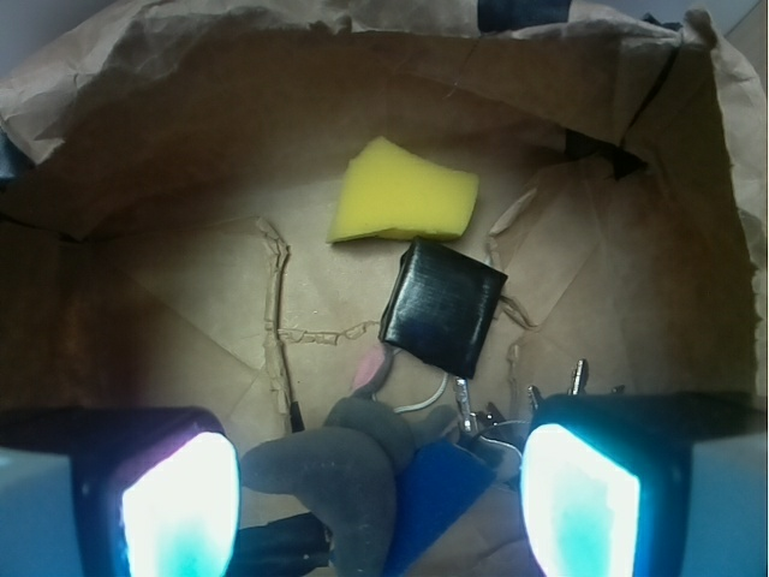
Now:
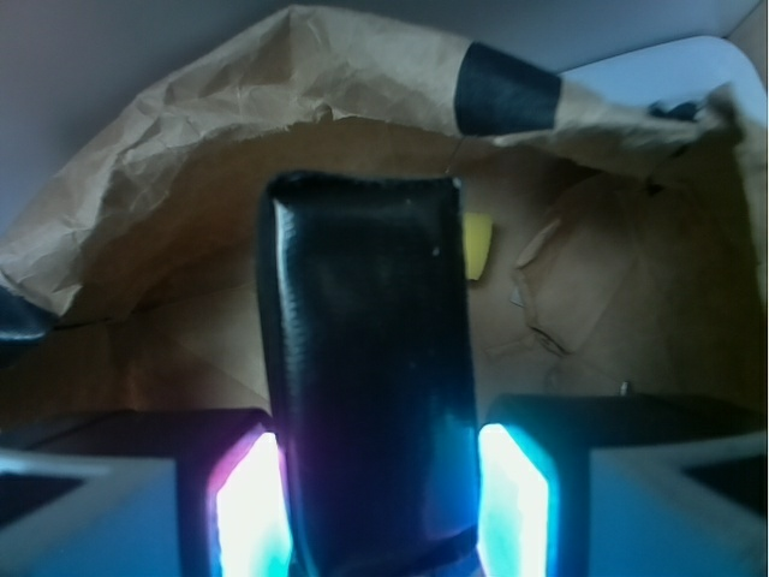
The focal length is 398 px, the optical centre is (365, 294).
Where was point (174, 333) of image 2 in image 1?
[131, 268]
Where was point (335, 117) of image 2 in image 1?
[354, 30]
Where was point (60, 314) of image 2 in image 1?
[37, 162]
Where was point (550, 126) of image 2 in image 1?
[564, 20]
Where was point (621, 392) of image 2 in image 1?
[579, 369]
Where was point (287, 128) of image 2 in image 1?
[309, 26]
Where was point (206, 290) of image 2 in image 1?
[173, 226]
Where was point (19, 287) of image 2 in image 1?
[5, 124]
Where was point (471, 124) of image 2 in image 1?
[491, 19]
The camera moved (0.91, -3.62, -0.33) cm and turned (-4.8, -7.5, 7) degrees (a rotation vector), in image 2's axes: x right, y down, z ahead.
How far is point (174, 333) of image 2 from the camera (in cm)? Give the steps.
Same point in image 1: (131, 268)
Lens distortion: small
Without the rotation = (131, 268) rotated by (4.8, 7.5, -7) degrees = (192, 261)
Parallax in y = 261 - 333 = -72 px
Pixels from centre = 261 - 294 = -33 px
Depth = (focal length × move down - pixels from centre × move ahead) / parallax = (398 × (-3.62) - (-33) × (-0.33)) / (-72) = (-1440.76 - 10.89) / (-72) = -1451.65 / (-72) = 20.2 cm
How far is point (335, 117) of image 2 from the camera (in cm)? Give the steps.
Same point in image 1: (354, 30)
Lens distortion: too large to triangulate
Depth by eye ≈ 10.6 cm
